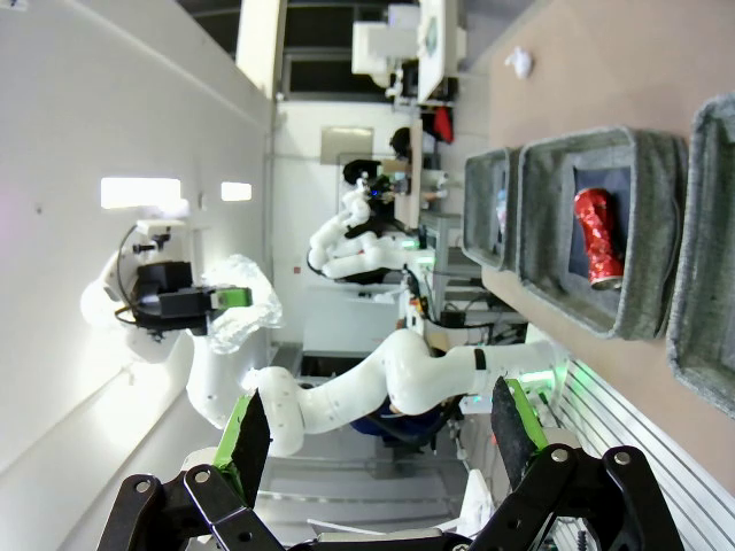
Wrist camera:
The camera depth at point <477, 332> is 270 centimeters.
The straight-line distance between point <667, 296> and point <549, 311> is 32 centimeters.
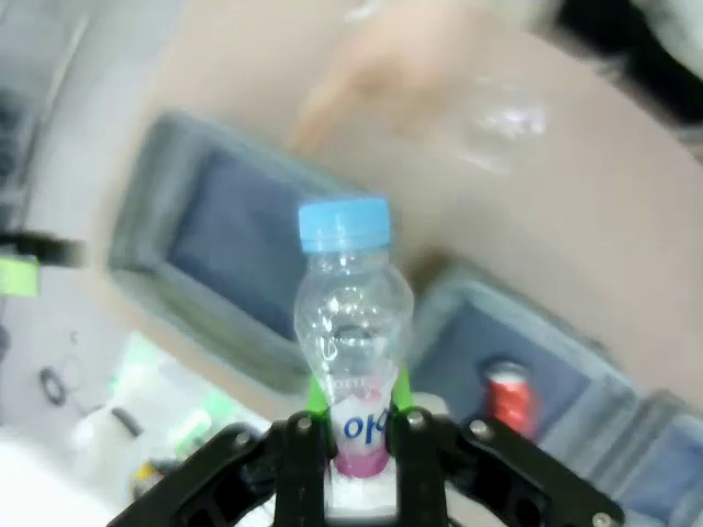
The camera depth at point <274, 152> is 38 centimeters.
The straight-line distance between point <216, 261> and point <274, 152> is 17 centimeters.
